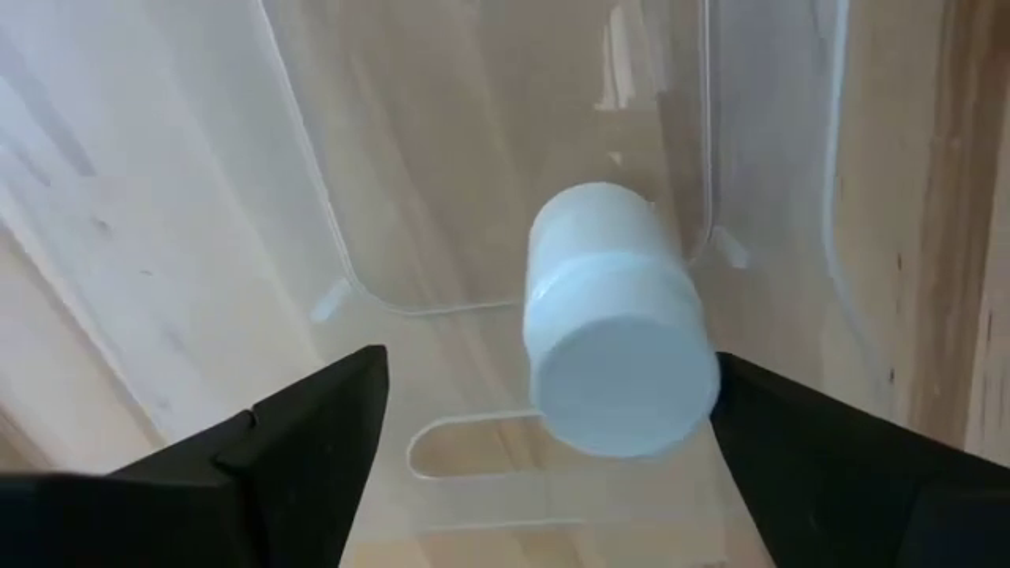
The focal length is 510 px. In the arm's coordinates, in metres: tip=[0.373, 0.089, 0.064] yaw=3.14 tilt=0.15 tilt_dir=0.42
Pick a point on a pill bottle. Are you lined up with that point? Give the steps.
Pill bottle: pixel (620, 322)
Spot straight below the gripper: (555, 377)
Offset right in the picture ≈ 0.012 m
Offset up in the picture ≈ 0.019 m
Picture right, in the arm's axes = (cos(yaw), sin(yaw)) = (cos(3.14), sin(3.14)) = (-1.000, 0.002)
Picture up, in the arm's axes = (-sin(yaw), cos(yaw)) = (-0.002, -1.000)
Move = offset right · picture right + offset up · picture up = 0.012 · (-1.000, 0.002) + 0.019 · (-0.002, -1.000) = (-0.012, -0.019) m
Goal = tip + move = (0.373, 0.089) + (-0.012, -0.019) = (0.361, 0.070) m
Length of the move = √((-0.012)² + (-0.019)²) = 0.022 m
Lined up (within 0.02 m)? 0.022 ≥ 0.02, so no
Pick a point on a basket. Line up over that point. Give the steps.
Basket: pixel (472, 188)
Spot straight below the gripper: (555, 377)
Offset right in the picture ≈ -0.030 m
Offset up in the picture ≈ 0.027 m
Picture right, in the arm's axes = (cos(yaw), sin(yaw)) = (cos(3.14), sin(3.14)) = (-1.000, 0.002)
Picture up, in the arm's axes = (-sin(yaw), cos(yaw)) = (-0.002, -1.000)
Move = offset right · picture right + offset up · picture up = -0.030 · (-1.000, 0.002) + 0.027 · (-0.002, -1.000) = (0.030, -0.027) m
Goal = tip + move = (0.373, 0.089) + (0.030, -0.027) = (0.403, 0.062) m
Length of the move = √(0.030² + (-0.027)²) = 0.040 m
Lined up before the move (within 0.02 m)? 0.040 ≥ 0.02, so no
